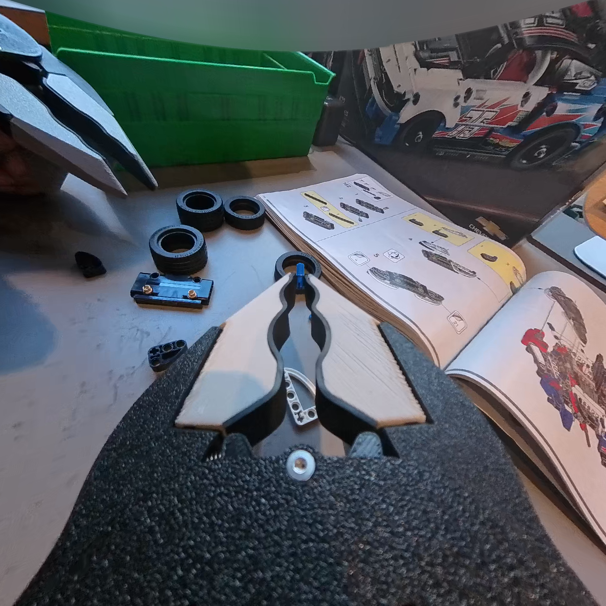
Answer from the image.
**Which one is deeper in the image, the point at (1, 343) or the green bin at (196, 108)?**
green bin at (196, 108)

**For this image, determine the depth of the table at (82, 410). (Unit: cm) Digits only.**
14.7

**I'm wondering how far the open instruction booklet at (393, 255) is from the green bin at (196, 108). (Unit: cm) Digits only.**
26.2

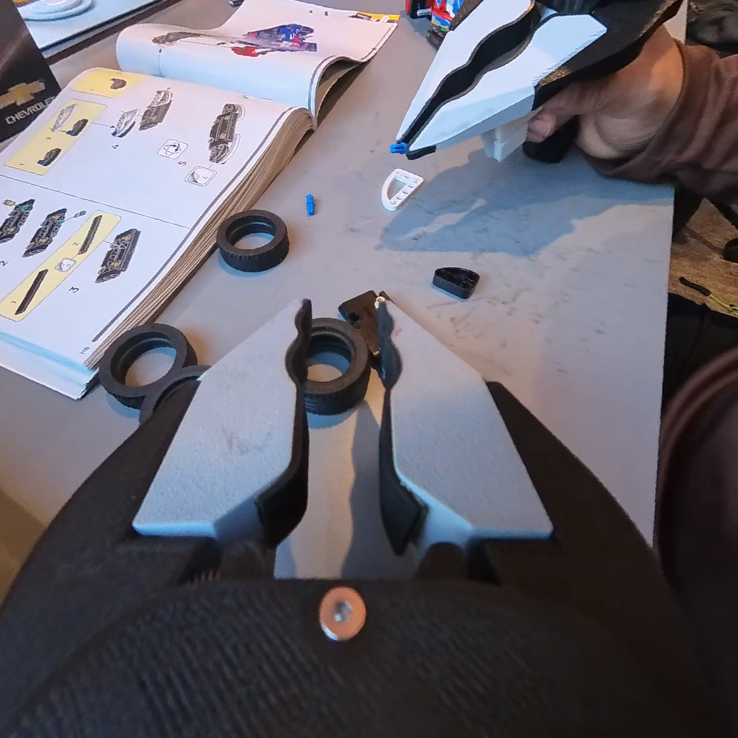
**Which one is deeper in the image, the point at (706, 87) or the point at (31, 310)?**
point at (706, 87)

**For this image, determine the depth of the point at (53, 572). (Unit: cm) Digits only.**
5.7

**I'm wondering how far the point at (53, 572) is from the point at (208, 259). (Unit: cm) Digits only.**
21.0

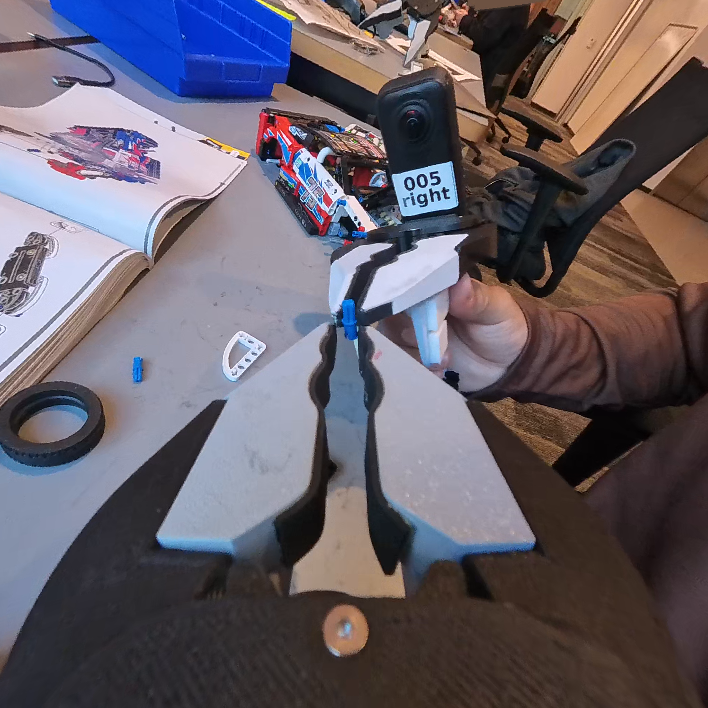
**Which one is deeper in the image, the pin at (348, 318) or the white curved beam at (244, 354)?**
white curved beam

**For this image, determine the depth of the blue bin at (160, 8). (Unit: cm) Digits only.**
45.8

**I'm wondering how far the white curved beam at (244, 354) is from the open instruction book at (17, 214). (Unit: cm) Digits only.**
16.4

